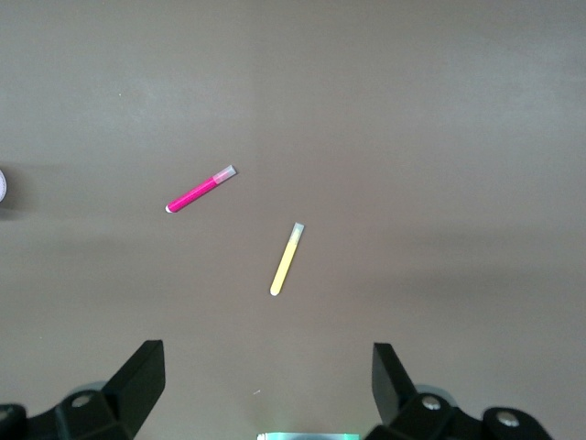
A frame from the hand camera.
(1) Give me the depth of the spot at (x=101, y=295). Give it in m.
Solution: Relative to the camera, the spot at (x=101, y=295) sits at a depth of 0.63 m.
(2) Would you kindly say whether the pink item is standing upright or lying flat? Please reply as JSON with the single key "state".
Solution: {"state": "lying flat"}
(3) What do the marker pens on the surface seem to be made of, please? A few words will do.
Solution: Plastic, by the look of it
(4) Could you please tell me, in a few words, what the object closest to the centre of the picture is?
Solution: A yellow marker pen
